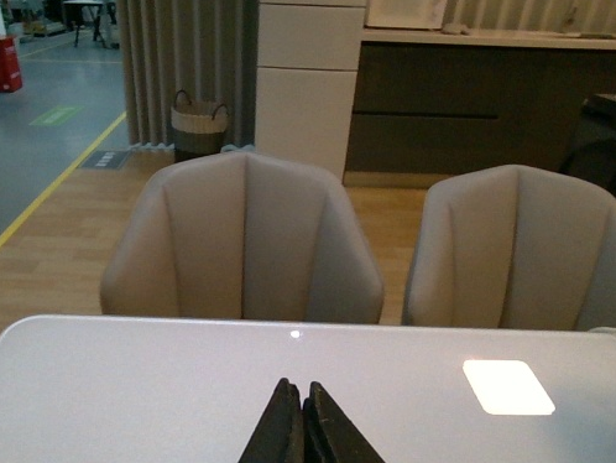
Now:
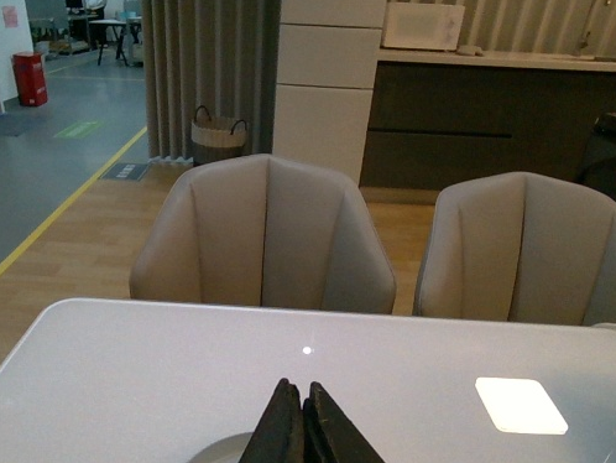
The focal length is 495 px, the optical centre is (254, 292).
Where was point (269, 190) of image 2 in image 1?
[247, 189]
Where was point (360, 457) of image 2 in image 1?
on the gripper
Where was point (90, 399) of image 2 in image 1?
[55, 433]
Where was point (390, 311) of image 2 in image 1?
[378, 316]
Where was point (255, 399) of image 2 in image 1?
[234, 427]
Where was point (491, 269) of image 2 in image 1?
[483, 268]
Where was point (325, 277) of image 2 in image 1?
[310, 281]
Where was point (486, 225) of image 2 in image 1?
[478, 222]
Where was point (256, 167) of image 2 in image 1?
[233, 166]
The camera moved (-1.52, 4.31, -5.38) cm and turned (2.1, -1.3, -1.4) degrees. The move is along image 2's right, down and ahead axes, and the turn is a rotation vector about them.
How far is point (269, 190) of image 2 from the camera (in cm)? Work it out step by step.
Match in image 1: (247, 189)
Lens distortion: small
Without the rotation = (247, 189) rotated by (-2.1, 1.3, 1.4) degrees = (261, 208)
Parallax in y = 208 - 190 = 18 px
Pixels from centre = 208 - 292 = -84 px
Depth = (focal length × move down - pixels from centre × move ahead) / parallax = (495 × 4.31 - (-84) × (-5.38)) / 18 = (2133.45 - 451.92) / 18 = 1681.53 / 18 = 93.4 cm
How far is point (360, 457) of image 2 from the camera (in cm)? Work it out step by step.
Match in image 1: it moves with the camera, so can't triangulate
Estimated depth ≈ 7.6 cm
